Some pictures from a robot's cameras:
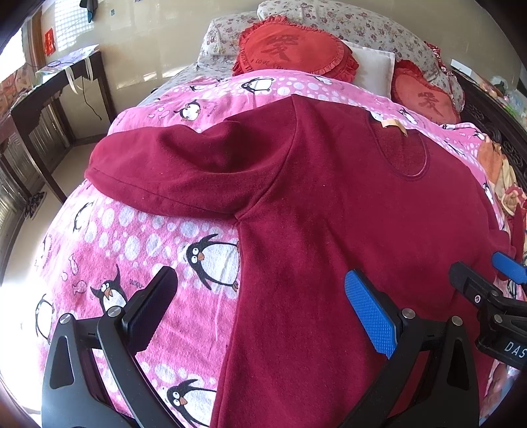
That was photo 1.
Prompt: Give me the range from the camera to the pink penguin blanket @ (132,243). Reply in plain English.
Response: It's roughly 17.3 centimeters from the lens.

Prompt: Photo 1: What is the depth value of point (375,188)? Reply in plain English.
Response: It's 21.0 centimeters away.

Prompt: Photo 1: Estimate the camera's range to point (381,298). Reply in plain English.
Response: Depth: 7.5 centimeters.

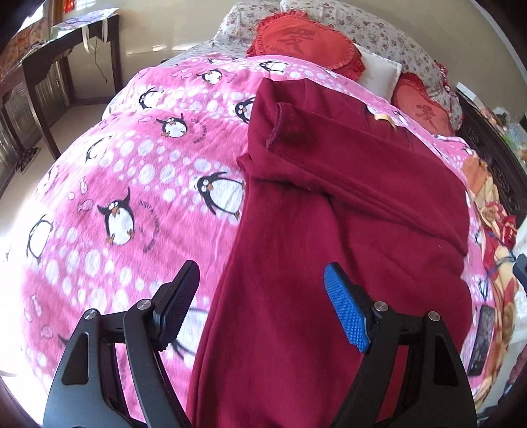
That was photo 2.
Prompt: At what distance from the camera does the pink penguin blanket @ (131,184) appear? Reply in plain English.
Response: Looks like 18.3 centimeters.

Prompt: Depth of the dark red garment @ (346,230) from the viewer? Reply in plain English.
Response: The camera is 19.9 centimeters from the dark red garment @ (346,230).

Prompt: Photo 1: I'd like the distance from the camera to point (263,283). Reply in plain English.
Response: That's 15.8 centimeters.

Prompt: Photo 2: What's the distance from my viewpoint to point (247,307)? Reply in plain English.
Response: The depth is 14.9 centimeters.

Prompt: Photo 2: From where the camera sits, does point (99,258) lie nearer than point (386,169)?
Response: Yes.

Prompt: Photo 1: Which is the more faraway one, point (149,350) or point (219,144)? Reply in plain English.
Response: My answer is point (219,144).

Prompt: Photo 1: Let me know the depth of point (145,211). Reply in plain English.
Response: Roughly 17.9 centimeters.

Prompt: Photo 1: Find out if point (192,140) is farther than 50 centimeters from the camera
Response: No.

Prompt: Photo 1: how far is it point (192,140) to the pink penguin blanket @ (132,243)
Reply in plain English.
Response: It comes to 12.4 centimeters.

